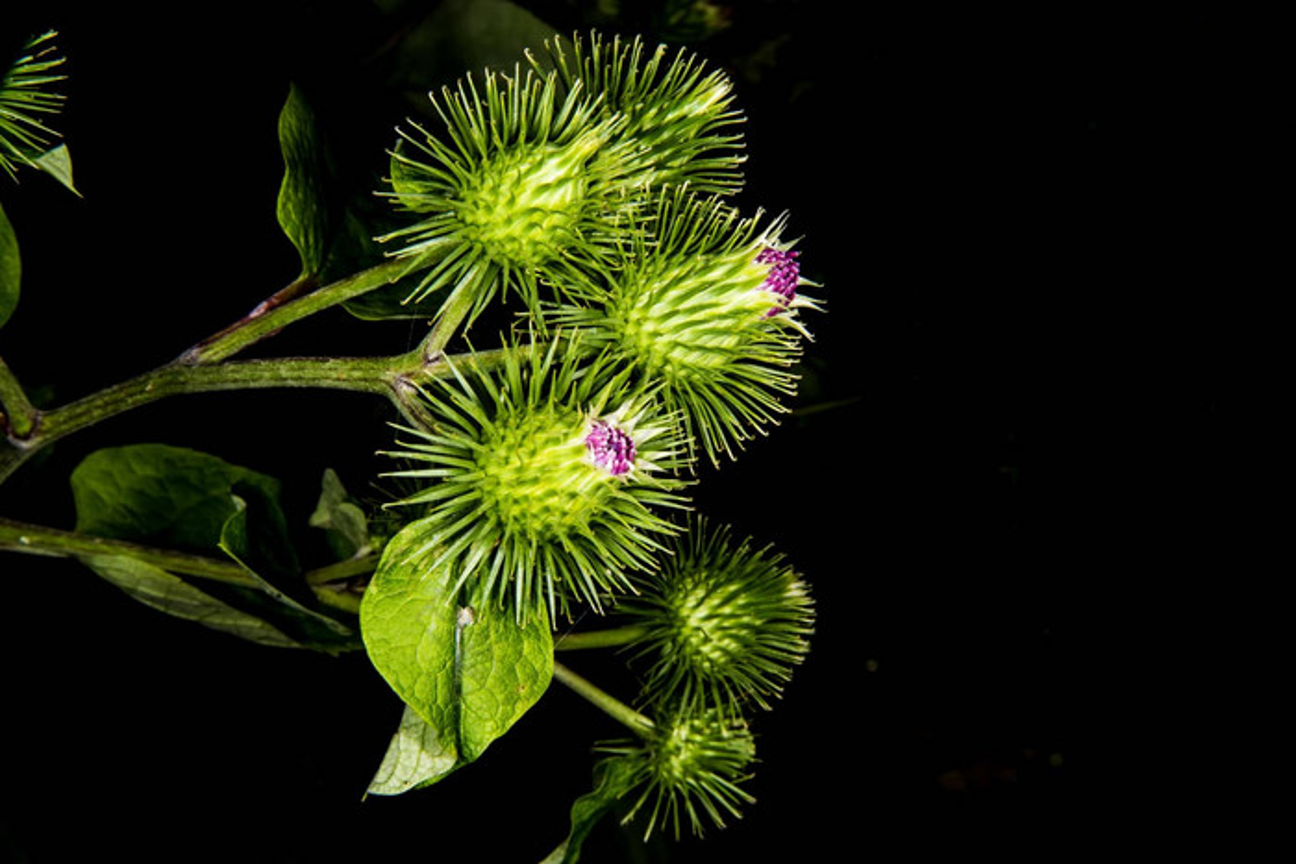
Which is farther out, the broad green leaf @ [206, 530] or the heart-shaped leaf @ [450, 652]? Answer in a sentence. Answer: Between the broad green leaf @ [206, 530] and the heart-shaped leaf @ [450, 652], the one lying at greater depth is the broad green leaf.
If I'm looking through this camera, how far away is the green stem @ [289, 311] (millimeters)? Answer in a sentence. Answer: The z-distance from the camera to the green stem @ [289, 311] is 166 mm.
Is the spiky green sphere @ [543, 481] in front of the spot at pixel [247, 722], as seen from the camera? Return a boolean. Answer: true
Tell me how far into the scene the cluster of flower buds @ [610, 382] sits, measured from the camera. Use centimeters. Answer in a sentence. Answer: The camera sees the cluster of flower buds @ [610, 382] at a depth of 16.3 cm.
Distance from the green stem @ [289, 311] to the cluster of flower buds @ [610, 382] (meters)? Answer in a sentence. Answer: The distance of the cluster of flower buds @ [610, 382] from the green stem @ [289, 311] is about 0.040 m.
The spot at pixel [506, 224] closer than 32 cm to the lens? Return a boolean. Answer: true
